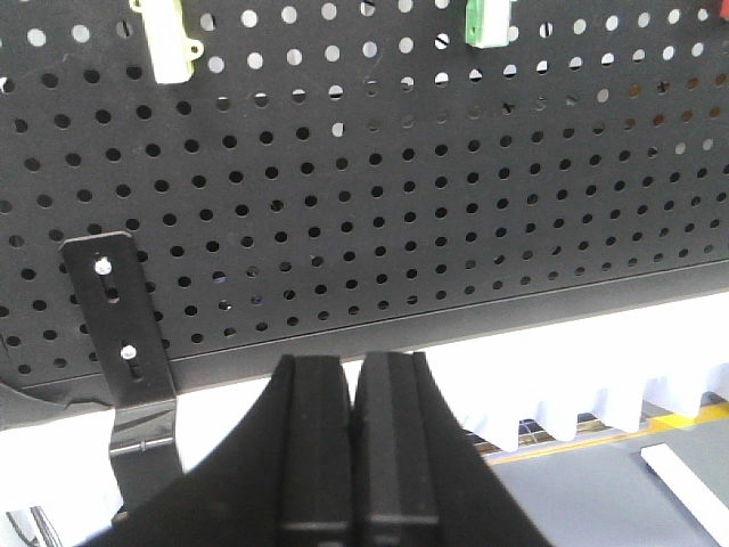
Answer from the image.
* **real distance the metal bracket seen at (x=119, y=331) to the spot at (x=525, y=463) (centimeters):** 126.8
* **true distance the spot at (x=636, y=97) to the spot at (x=548, y=192) (centimeters):** 6.1
* **the spot at (x=636, y=97) distance to camera (centimeters):** 27.9
* **the spot at (x=136, y=21) vs the spot at (x=114, y=282) nearer:** spot at (x=136, y=21)
* **the metal bracket seen at (x=119, y=331) depth (centimeters):** 26.9
* **greater camera distance (the spot at (x=548, y=192), the spot at (x=254, y=483)):** spot at (x=548, y=192)
* **far object the spot at (x=525, y=463) vs the spot at (x=67, y=226):** spot at (x=525, y=463)
* **d(the spot at (x=136, y=21), the spot at (x=114, y=282)) (centimeters):** 11.4
